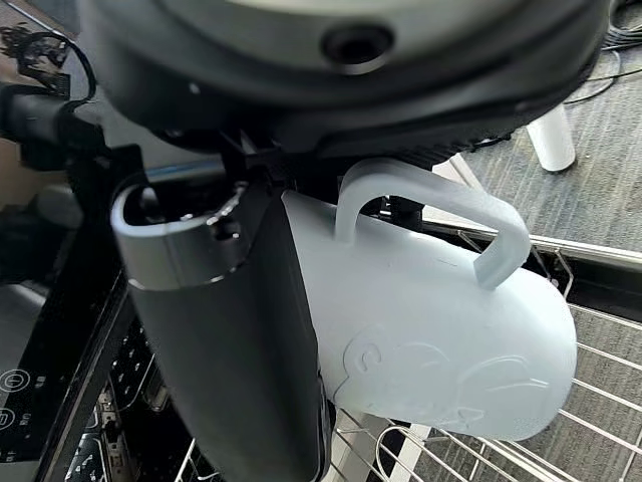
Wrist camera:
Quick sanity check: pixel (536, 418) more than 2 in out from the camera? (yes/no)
Yes

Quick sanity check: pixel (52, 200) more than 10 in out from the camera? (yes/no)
No

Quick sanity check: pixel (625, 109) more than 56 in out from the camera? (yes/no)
No

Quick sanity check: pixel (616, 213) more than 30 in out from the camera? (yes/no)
No

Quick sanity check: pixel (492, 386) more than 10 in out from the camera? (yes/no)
No

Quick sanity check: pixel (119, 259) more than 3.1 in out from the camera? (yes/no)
Yes

